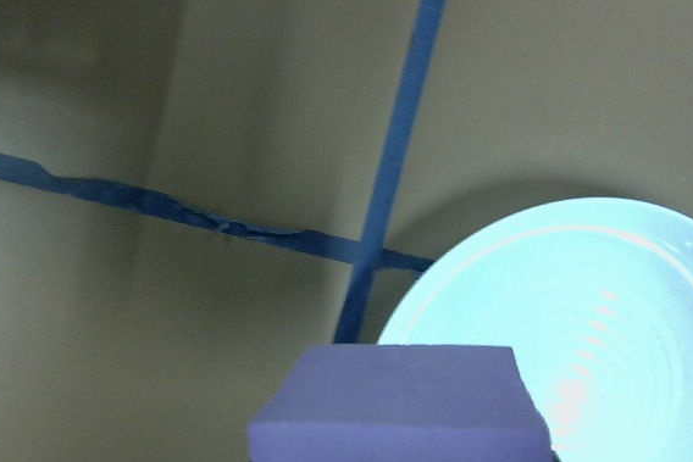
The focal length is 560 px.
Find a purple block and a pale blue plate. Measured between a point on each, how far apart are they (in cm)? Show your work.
Purple block: pixel (402, 445), depth ≈ 11.6 cm
Pale blue plate: pixel (586, 377), depth ≈ 25.9 cm
Offset across the image ≈ 9.8 cm
Depth offset = 25.9 − 11.6 = 14.3 cm
Distance = √(offset across the image² + depth offset²) = √(9.8² + 14.3²) = 17.3 cm
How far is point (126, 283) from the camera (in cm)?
24.1
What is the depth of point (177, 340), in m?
0.246
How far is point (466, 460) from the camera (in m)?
0.114
